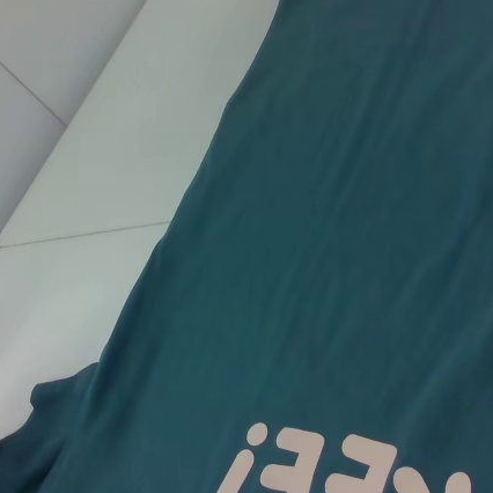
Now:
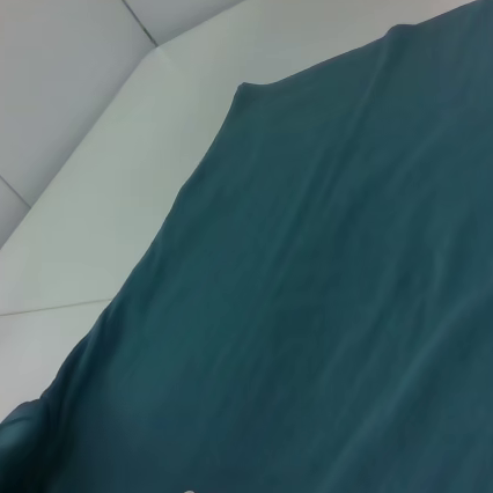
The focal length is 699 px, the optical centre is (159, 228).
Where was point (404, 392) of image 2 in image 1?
[491, 325]
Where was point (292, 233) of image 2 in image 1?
[353, 148]
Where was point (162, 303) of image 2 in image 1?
[214, 228]
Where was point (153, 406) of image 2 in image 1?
[212, 337]
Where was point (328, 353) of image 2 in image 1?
[401, 281]
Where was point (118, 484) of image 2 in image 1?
[182, 416]
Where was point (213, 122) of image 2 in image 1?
[257, 25]
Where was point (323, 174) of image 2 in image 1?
[386, 81]
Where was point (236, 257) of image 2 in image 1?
[292, 177]
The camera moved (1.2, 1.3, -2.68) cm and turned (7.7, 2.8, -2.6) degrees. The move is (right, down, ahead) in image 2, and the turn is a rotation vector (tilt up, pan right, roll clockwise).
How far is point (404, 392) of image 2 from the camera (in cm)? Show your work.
Same point in image 1: (491, 325)
Lens distortion: small
Without the rotation = (491, 325) rotated by (-7.7, -2.8, 2.6) degrees = (452, 434)
Parallax in x = 452 - 404 = 48 px
Pixels from centre = 452 - 159 = 293 px
Depth = (focal length × move right - pixels from centre × move ahead) / parallax = (699 × 1.2 - 293 × (-2.68)) / 48 = (838.8 - (-785.24)) / 48 = 1624.04 / 48 = 33.8 cm
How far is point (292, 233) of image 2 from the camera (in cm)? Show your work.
Same point in image 1: (353, 148)
Lens distortion: small
Without the rotation = (353, 148) rotated by (-7.7, -2.8, 2.6) degrees = (317, 251)
Parallax in x = 317 - 292 = 25 px
Pixels from centre = 317 - 159 = 158 px
Depth = (focal length × move right - pixels from centre × move ahead) / parallax = (699 × 1.2 - 158 × (-2.68)) / 25 = (838.8 - (-423.44)) / 25 = 1262.24 / 25 = 50.5 cm
